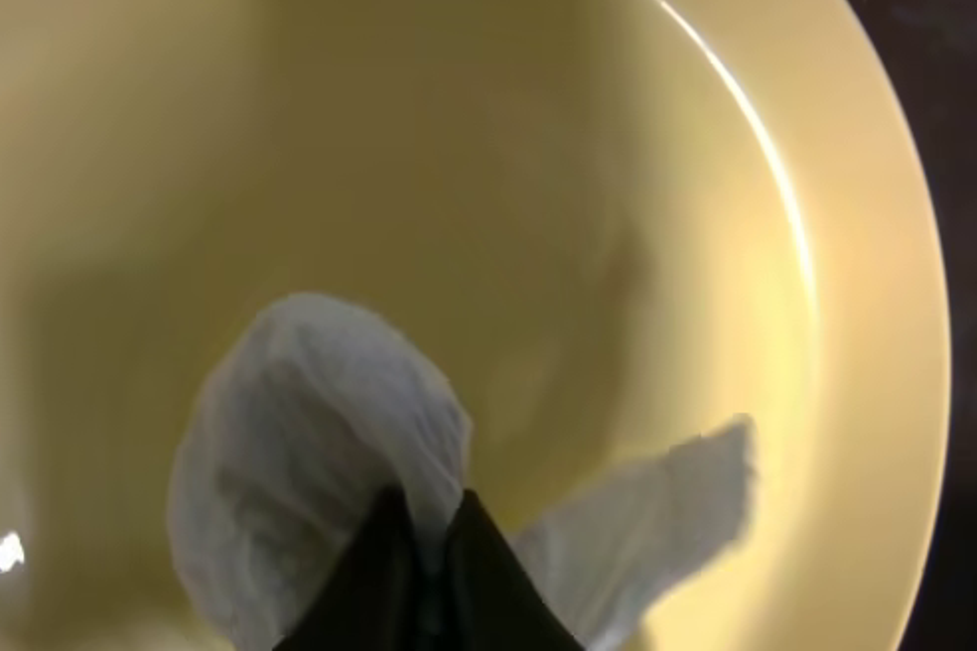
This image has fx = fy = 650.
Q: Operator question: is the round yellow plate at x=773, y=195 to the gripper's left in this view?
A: No.
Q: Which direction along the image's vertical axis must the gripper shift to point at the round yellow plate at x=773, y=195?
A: Up.
